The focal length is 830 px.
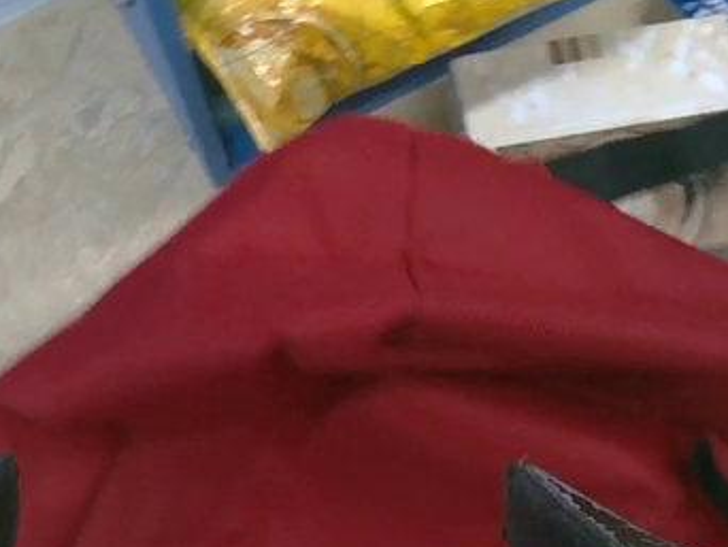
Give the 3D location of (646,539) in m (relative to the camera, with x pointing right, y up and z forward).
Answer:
(0.036, -0.035, 0.107)

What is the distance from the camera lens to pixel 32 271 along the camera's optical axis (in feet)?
1.582

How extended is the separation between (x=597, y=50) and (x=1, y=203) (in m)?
0.360

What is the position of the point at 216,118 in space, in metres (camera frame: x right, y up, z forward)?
(-0.083, 0.086, 0.468)

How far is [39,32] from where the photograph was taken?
540mm

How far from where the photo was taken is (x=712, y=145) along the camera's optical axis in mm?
457

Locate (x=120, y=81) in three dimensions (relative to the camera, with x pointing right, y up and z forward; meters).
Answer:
(-0.155, 0.121, 0.526)

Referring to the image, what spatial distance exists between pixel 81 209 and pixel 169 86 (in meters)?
0.105

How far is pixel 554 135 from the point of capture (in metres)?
0.463

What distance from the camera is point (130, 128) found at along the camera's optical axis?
51.4 cm

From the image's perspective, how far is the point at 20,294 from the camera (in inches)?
18.79

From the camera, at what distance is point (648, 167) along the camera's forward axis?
1.487 feet

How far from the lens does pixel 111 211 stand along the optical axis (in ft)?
1.625

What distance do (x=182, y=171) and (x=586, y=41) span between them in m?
0.244

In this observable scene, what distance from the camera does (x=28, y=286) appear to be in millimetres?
479
